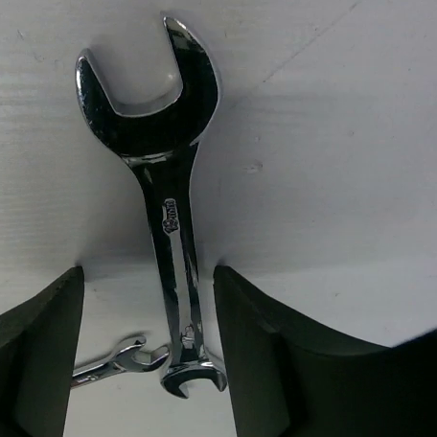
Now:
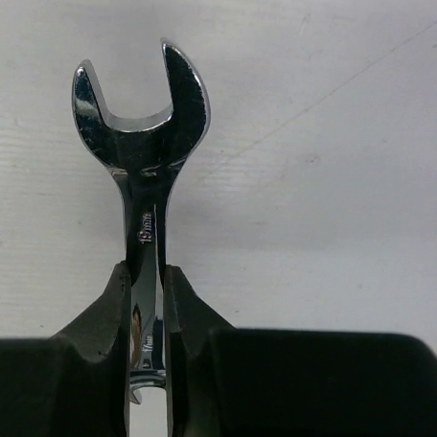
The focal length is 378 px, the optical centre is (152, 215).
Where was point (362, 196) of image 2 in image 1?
[332, 204]
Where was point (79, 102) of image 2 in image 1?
moved
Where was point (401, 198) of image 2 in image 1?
[385, 202]
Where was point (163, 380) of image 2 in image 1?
on the gripper
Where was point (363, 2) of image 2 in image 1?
out of view
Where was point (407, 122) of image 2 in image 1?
[390, 108]
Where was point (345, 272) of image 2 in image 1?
[318, 284]
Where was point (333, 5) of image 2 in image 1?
out of view
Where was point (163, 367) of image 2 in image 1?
on the gripper
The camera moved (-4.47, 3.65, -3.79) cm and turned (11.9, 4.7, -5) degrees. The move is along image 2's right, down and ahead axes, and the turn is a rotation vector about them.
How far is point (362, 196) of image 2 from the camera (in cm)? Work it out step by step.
Same point in image 1: (332, 204)
Lens distortion: small
Corrected for the turn = (332, 204) rotated by (-11.9, -4.7, 5) degrees = (295, 296)
Disparity in y = 296 - 196 = 100 px
Pixels from centre = 296 - 215 = 81 px
Depth = (focal length · move down - pixels from centre · move ahead) / disparity = (378 · 3.65 - 81 · (-3.79)) / 100 = (1379.7 - (-306.99)) / 100 = 1686.69 / 100 = 16.9 cm
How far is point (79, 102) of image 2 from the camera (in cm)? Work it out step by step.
Same point in image 1: it moved, so can't triangulate
Depth ≈ 10.1 cm
